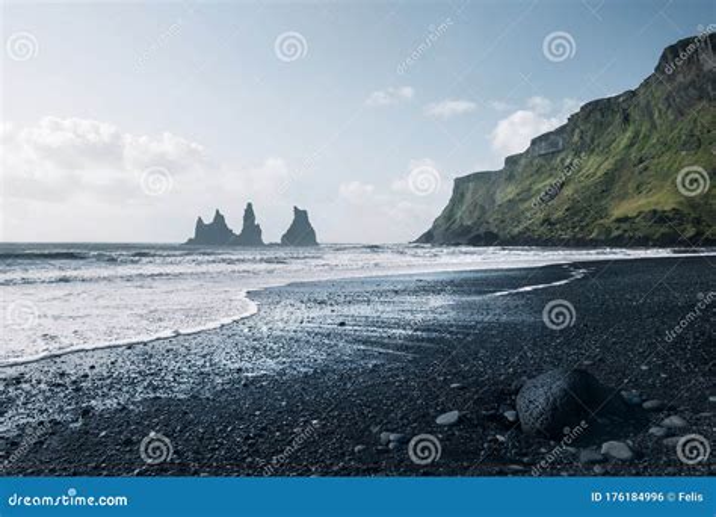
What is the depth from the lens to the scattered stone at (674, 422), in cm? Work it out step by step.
Opposite edges: (660, 423), (687, 423)
Real span across the view: about 33.2 cm
Span in pixels = 687 - 660 = 27 px
Focal length: about 440 px
Distance = focal length * real span / span in pixels = 440 * 33.2 / 27 = 541.0 cm
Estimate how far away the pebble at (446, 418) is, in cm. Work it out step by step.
Opposite edges: (436, 423), (460, 414)
Real span across the view: about 34.6 cm
Span in pixels = sqrt((460 - 436)^2 + (423 - 414)^2) = 26 px
Distance = focal length * real span / span in pixels = 440 * 34.6 / 26 = 585.5 cm
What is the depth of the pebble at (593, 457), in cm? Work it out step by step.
Opposite edges: (578, 458), (604, 457)
Real span across the view: about 27.9 cm
Span in pixels = sqrt((604 - 578)^2 + (458 - 457)^2) = 26 px
Distance = focal length * real span / span in pixels = 440 * 27.9 / 26 = 472.2 cm
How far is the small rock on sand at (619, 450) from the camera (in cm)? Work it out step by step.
Opposite edges: (601, 446), (634, 454)
Real span across the view: about 37.3 cm
Span in pixels = sqrt((634 - 601)^2 + (454 - 446)^2) = 34 px
Distance = focal length * real span / span in pixels = 440 * 37.3 / 34 = 482.7 cm
